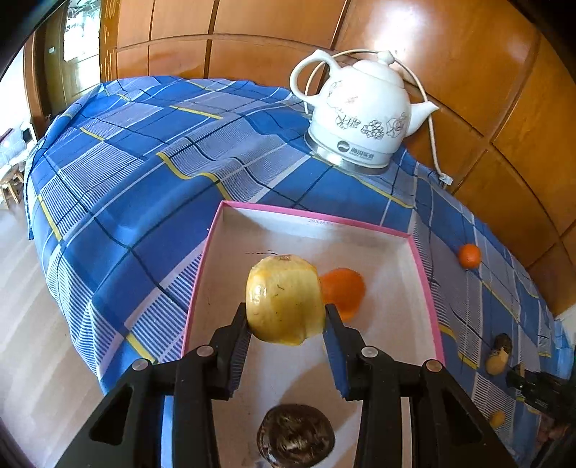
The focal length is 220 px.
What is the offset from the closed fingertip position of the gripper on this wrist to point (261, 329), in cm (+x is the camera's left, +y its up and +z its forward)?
(1.1, -0.1, -3.3)

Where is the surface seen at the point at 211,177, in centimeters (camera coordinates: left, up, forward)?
(7.6, 7.4, 20.6)

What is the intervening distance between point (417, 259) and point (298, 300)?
0.487ft

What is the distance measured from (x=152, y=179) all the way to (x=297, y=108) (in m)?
0.343

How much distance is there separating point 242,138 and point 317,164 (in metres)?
0.113

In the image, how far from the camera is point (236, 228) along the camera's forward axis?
7.37 inches

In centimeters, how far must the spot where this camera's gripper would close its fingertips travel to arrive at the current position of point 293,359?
4.3

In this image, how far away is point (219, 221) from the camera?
171mm

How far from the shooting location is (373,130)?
0.249 m

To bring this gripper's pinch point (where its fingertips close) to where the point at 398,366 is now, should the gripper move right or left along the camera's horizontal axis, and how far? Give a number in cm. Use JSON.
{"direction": "right", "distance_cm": 4.2}

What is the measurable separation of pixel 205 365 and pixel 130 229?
15.4 cm

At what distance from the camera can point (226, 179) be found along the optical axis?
0.712ft

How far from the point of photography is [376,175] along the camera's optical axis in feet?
1.032

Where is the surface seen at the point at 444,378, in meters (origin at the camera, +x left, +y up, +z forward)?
(-0.055, -0.045, 0.053)

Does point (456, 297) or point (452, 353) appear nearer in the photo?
point (452, 353)

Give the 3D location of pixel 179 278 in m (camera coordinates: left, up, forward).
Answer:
(0.084, -0.022, 0.160)

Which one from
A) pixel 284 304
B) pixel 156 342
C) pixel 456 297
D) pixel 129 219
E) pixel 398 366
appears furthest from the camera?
pixel 456 297

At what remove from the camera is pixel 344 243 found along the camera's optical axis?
210 millimetres

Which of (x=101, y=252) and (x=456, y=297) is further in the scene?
(x=456, y=297)

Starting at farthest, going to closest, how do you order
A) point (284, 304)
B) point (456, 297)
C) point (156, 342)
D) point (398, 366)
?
point (456, 297), point (156, 342), point (284, 304), point (398, 366)

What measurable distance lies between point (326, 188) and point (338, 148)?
0.265 ft

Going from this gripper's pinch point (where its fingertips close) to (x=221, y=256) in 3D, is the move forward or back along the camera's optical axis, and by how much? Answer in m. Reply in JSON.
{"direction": "forward", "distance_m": 0.040}

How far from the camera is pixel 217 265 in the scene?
6.47 inches

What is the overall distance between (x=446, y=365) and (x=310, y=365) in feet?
0.442

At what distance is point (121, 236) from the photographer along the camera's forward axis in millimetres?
164

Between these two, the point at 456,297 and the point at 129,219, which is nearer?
the point at 129,219

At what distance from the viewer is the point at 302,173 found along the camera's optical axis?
27.1 centimetres
